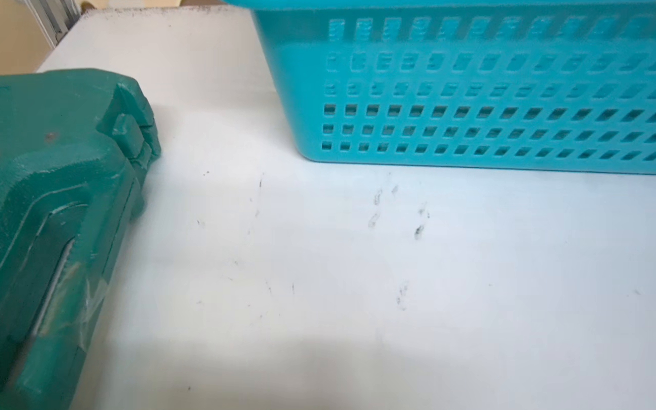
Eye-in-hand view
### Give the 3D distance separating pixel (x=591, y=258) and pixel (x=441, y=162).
The distance is about 8.5 centimeters.

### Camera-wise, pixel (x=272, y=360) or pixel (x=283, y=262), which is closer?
That would be pixel (x=272, y=360).

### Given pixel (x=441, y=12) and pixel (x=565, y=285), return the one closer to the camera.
Pixel (x=441, y=12).

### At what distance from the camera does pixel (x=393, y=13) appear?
The camera is 14.6 centimeters from pixel (x=393, y=13).

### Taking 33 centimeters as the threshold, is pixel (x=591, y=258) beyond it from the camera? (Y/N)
N

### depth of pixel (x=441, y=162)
I'd estimate 22.1 centimeters.

